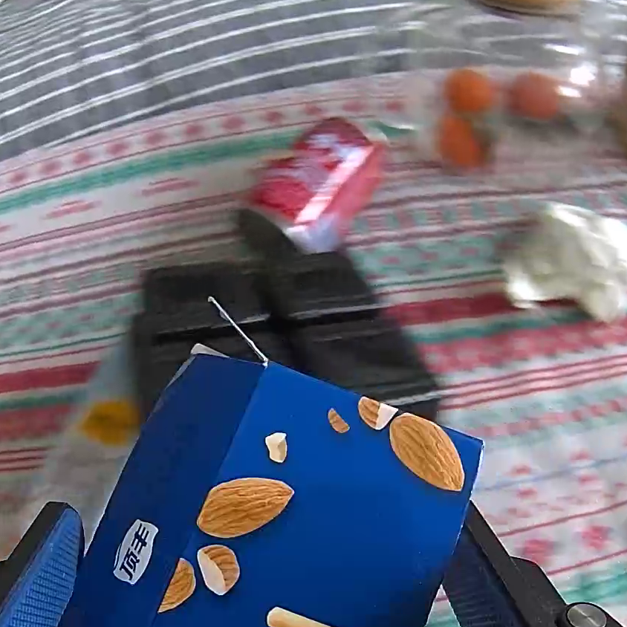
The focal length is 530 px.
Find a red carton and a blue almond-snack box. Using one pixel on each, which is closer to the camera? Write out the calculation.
Red carton: at (319, 180), depth ≈ 24.8 cm
Blue almond-snack box: at (258, 582), depth ≈ 9.1 cm
Comparison: 9.1 < 24.8
Closer: blue almond-snack box
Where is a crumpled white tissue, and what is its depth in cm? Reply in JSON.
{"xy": [578, 263], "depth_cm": 20.7}
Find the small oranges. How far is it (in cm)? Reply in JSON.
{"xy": [473, 105], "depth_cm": 26.1}
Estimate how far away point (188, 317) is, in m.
0.190
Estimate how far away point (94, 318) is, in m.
0.282
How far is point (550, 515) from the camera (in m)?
0.183
